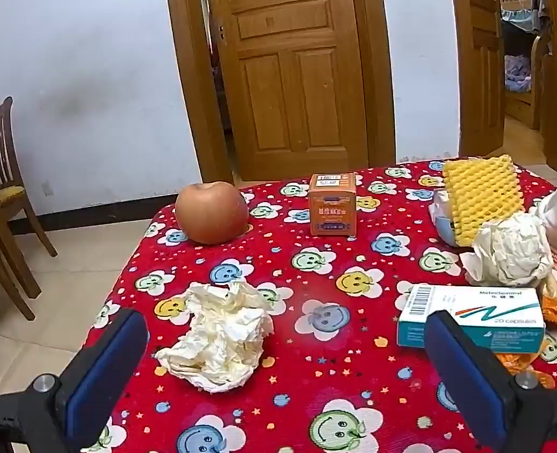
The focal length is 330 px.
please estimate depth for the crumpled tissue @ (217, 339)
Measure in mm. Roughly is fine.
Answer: 182 millimetres.
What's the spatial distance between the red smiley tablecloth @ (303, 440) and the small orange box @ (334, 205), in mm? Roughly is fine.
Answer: 208 millimetres.
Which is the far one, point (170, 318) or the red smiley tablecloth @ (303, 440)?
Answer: Point (170, 318).
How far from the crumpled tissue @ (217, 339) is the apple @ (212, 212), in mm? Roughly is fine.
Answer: 164 millimetres.
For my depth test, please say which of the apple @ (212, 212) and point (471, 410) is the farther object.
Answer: The apple @ (212, 212).
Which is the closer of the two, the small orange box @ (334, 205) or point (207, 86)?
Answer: The small orange box @ (334, 205).
